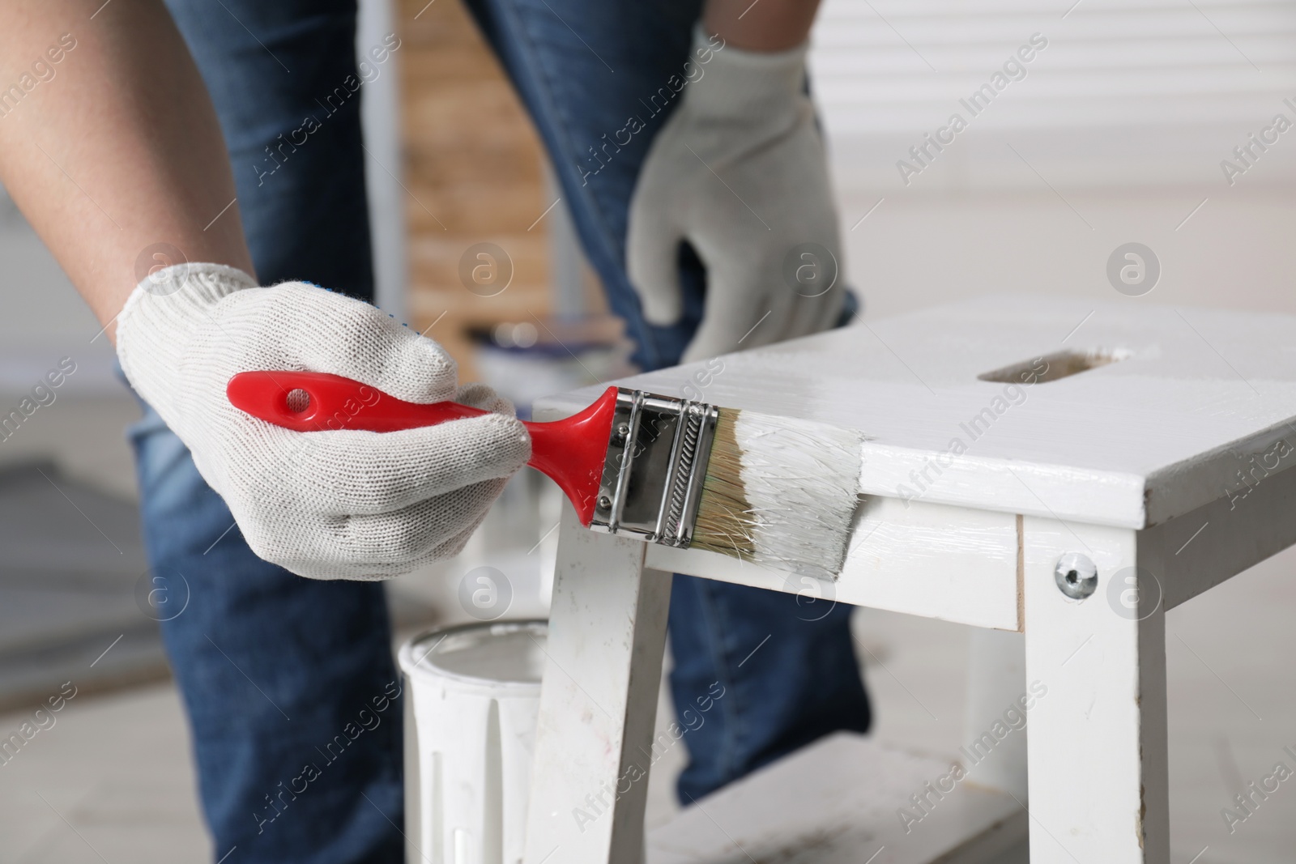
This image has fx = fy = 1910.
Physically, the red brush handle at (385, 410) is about 12.9 centimeters in length.
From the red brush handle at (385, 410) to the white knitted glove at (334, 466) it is 2.8 centimeters.
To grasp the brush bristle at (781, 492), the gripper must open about 5.2 centimeters.
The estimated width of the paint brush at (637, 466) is 4.8 centimeters.
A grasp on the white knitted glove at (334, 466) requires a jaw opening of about 8.8 centimeters.
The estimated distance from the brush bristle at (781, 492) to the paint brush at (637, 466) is 5.0 centimeters.
